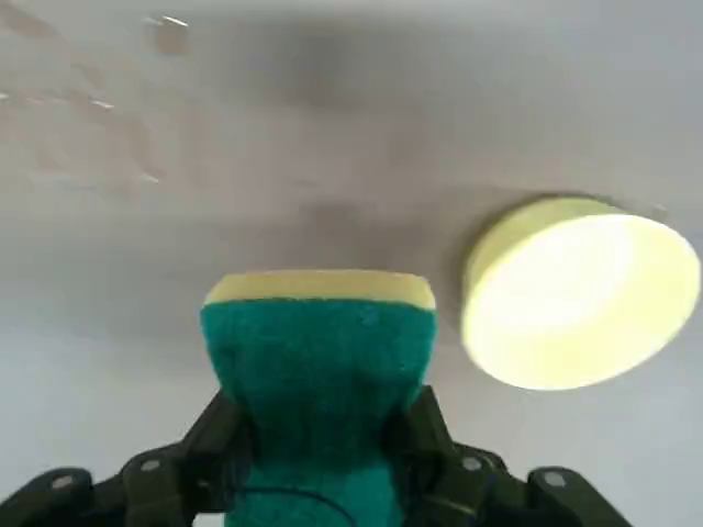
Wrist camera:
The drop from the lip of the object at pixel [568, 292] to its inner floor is 0.040 meters.
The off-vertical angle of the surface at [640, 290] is 13 deg.
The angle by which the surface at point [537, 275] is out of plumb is 83 deg.
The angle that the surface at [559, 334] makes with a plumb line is 30 deg.
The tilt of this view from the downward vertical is 34 deg.
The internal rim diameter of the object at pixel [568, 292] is 0.109 meters.
